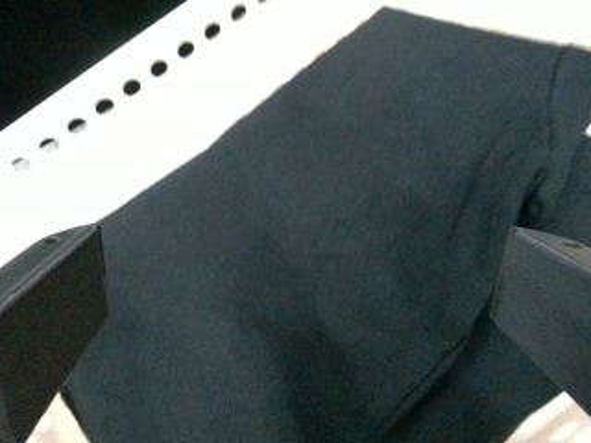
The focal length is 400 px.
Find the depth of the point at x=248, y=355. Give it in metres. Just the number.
0.146

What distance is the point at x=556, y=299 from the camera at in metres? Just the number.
0.078

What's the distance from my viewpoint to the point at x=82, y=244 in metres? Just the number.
0.077

